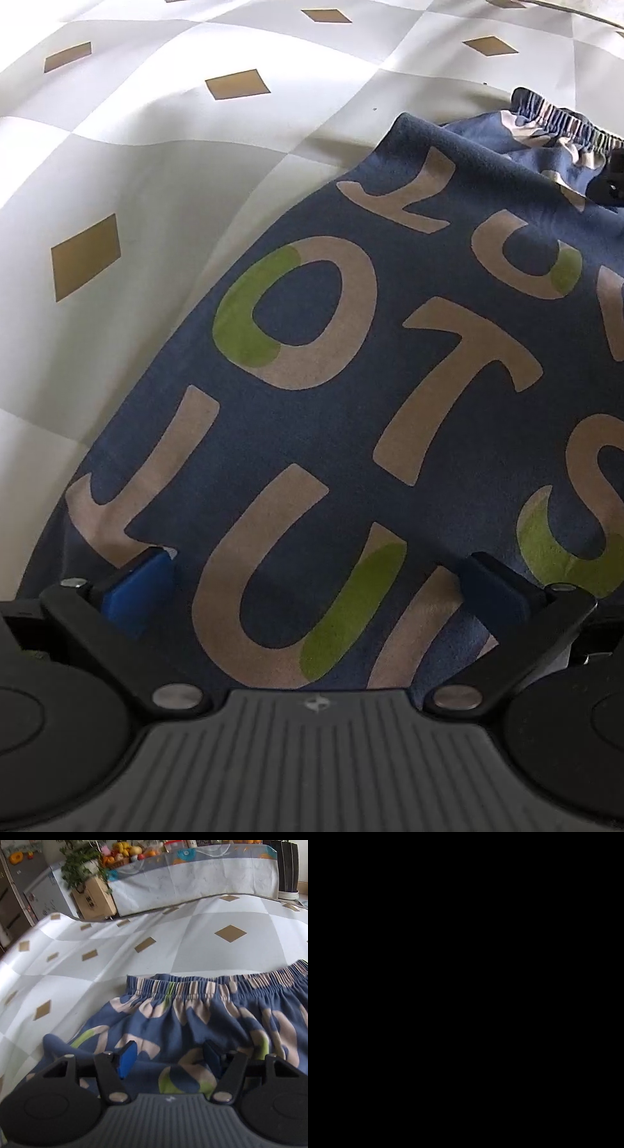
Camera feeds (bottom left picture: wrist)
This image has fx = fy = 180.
How far is the fridge at column 44, row 896 away from the covered side table at column 190, row 875 (cm)?
125.4
Work out how far the covered side table at column 190, row 875 is from the camera's viewpoint. I need it in cm.
98.7
How far back from the lens is the gathered elastic waistband at column 225, row 984 (cm)?
18.3
